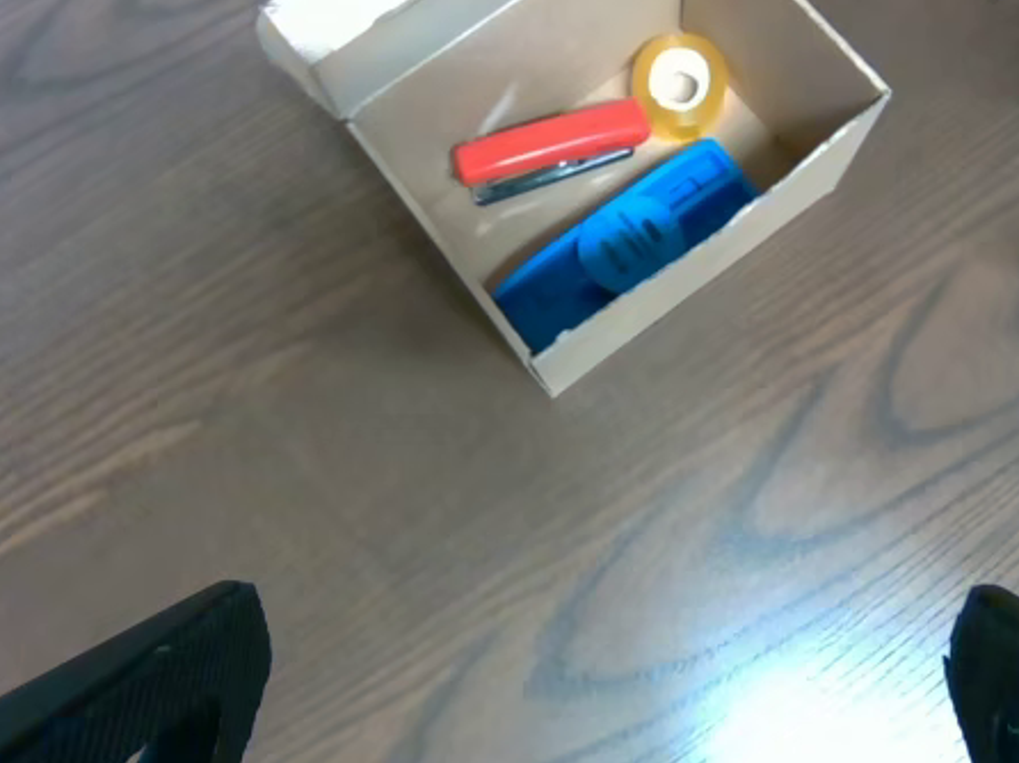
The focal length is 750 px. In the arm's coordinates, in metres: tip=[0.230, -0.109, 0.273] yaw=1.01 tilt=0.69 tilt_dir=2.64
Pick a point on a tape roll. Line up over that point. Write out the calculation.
Tape roll: at (679, 74)
Going straight down, the gripper lands at: (622, 559)
Gap right in the image ≈ 0.030 m
Gap up in the image ≈ 0.257 m
Image right, in the arm's axes = (cos(yaw), sin(yaw)) = (cos(1.01), sin(1.01)) = (0.532, 0.847)
Image up, in the arm's axes = (-sin(yaw), cos(yaw)) = (-0.847, 0.532)
Move = gap right × image right + gap up × image up = 0.030 × (0.532, 0.847) + 0.257 × (-0.847, 0.532) = (-0.202, 0.162) m
Target = tip + move = (0.230, -0.109) + (-0.202, 0.162) = (0.028, 0.053) m
Distance to move = √((-0.202)² + 0.162²) = 0.259 m
Lined up to begin with (within 0.02 m)? 0.259 ≥ 0.02, so no
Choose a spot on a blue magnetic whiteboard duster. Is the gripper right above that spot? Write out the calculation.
Blue magnetic whiteboard duster: at (675, 209)
Going straight down, the gripper lands at: (622, 559)
Gap right in the image ≈ 0.025 m
Gap up in the image ≈ 0.172 m
Image right, in the arm's axes = (cos(yaw), sin(yaw)) = (cos(1.01), sin(1.01)) = (0.532, 0.847)
Image up, in the arm's axes = (-sin(yaw), cos(yaw)) = (-0.847, 0.532)
Move = gap right × image right + gap up × image up = 0.025 × (0.532, 0.847) + 0.172 × (-0.847, 0.532) = (-0.132, 0.113) m
Target = tip + move = (0.230, -0.109) + (-0.132, 0.113) = (0.098, 0.004) m
Distance to move = √((-0.132)² + 0.113²) = 0.174 m
Lined up (within 0.02 m)? 0.174 ≥ 0.02, so no
